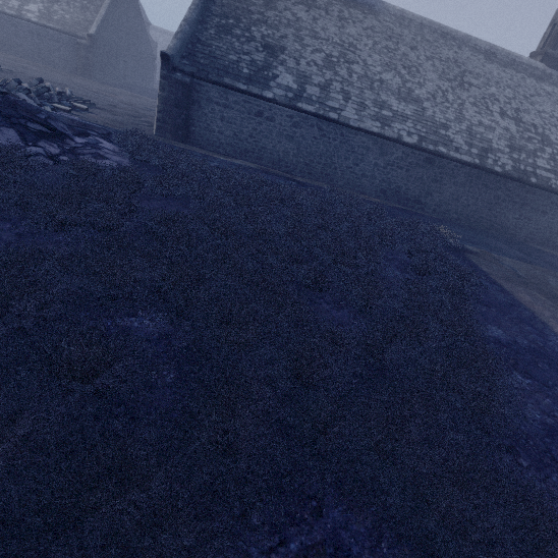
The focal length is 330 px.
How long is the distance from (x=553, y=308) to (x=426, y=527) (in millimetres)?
9122

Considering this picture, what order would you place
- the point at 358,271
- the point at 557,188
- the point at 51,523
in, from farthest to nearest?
the point at 557,188, the point at 358,271, the point at 51,523

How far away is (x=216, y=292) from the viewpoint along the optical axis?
4560 mm

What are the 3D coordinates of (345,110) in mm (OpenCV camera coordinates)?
(3103, -7769, 14803)

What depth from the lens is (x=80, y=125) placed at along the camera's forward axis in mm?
11360

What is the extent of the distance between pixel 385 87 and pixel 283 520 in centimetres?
1806

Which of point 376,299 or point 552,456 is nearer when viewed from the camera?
point 552,456

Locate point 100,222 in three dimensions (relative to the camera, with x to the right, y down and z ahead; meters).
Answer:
(-3.02, -0.97, 5.71)

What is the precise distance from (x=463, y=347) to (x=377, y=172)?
12.7 m

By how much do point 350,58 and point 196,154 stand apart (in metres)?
9.20

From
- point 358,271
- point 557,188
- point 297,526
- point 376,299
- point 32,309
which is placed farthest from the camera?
point 557,188

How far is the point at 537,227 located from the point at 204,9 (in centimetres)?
1981

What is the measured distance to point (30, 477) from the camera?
2.25m

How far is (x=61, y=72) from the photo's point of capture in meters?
26.8

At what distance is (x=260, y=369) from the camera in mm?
3534

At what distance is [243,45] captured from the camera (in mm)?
14895

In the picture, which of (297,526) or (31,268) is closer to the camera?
(297,526)

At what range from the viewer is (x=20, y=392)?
8.67 feet

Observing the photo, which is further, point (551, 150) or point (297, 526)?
point (551, 150)

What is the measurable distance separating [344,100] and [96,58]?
2450 centimetres

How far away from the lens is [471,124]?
15.9 m

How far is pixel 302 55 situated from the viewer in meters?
15.3

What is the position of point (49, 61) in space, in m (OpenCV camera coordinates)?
(-18.97, -18.07, 27.95)
